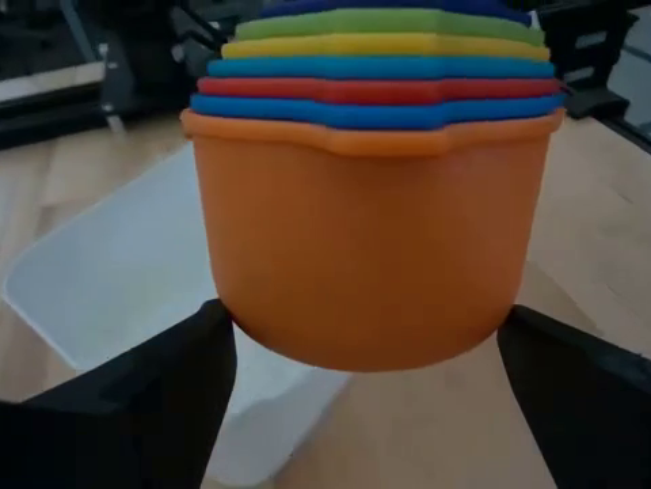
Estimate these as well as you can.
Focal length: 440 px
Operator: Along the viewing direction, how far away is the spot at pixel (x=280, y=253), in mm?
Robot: Around 80 millimeters.
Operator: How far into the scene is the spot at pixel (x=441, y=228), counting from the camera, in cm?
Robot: Around 7.4 centimeters.
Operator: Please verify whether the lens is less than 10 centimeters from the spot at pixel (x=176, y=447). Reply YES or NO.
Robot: YES.
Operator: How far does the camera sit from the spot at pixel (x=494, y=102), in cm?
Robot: Around 7.1 centimeters.
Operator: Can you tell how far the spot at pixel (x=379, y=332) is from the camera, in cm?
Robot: Around 8.2 centimeters.
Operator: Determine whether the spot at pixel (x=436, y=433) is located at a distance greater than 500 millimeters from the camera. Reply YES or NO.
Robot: NO.
